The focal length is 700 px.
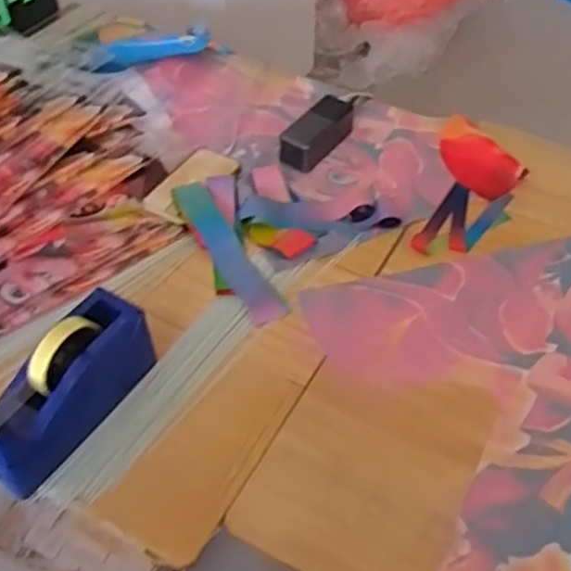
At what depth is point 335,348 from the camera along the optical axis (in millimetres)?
814

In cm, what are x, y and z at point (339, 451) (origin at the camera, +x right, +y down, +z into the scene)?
(5.7, 17.5, 73.7)

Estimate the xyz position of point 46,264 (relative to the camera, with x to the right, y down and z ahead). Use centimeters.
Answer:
(-29.3, -2.6, 86.7)

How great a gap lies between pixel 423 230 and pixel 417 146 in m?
0.17

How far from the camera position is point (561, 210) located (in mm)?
983

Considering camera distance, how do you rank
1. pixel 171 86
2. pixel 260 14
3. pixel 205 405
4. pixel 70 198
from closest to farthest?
pixel 205 405 → pixel 70 198 → pixel 171 86 → pixel 260 14

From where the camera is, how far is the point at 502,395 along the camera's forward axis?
30.57 inches

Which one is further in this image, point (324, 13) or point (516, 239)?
point (324, 13)

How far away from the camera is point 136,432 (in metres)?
0.74

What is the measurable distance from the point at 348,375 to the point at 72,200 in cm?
42.4

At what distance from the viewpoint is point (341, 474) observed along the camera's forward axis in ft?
2.37

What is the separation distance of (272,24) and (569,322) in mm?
1158

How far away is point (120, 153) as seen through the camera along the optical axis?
0.97 meters

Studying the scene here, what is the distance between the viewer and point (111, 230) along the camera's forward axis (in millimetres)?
912

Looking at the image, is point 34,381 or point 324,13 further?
point 324,13

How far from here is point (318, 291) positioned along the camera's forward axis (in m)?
0.87

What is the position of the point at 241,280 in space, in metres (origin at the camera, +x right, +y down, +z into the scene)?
(-0.055, -0.006, 0.872)

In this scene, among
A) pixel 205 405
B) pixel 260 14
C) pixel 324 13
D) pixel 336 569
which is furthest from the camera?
pixel 324 13

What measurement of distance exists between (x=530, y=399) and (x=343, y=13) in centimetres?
155.3

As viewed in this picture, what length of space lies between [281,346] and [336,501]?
19.3cm

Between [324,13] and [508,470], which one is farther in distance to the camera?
[324,13]

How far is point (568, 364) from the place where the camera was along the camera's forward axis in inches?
31.83

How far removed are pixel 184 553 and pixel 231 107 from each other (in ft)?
2.26
